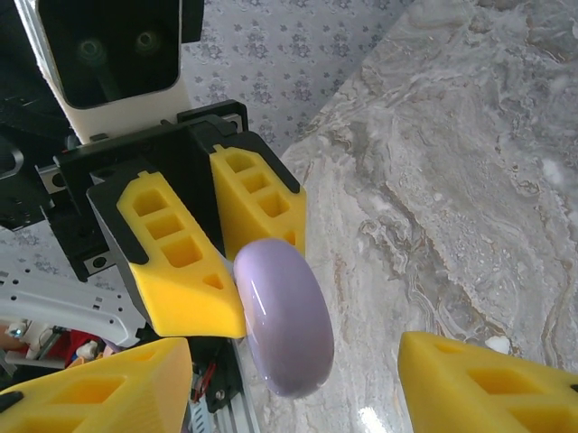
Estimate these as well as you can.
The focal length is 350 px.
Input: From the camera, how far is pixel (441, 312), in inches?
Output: The camera is 14.1 in from pixel (441, 312).
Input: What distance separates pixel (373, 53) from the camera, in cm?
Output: It's roughly 66.8 cm from the lens.
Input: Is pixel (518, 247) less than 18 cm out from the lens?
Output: no
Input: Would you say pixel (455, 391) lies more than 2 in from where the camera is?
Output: yes
